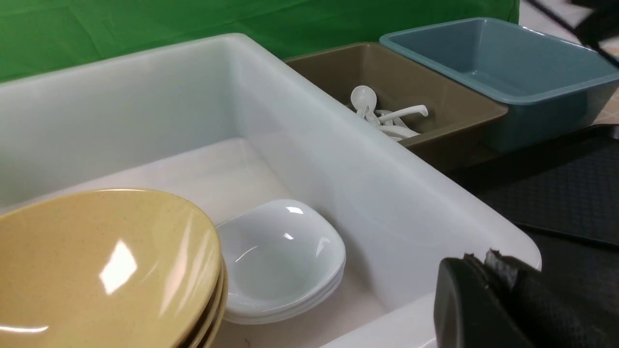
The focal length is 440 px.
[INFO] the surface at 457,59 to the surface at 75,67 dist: 616 millimeters.
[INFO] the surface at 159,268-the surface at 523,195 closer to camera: The surface at 159,268.
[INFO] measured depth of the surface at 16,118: 559 millimeters.
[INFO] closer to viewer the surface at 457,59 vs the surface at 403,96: The surface at 403,96.
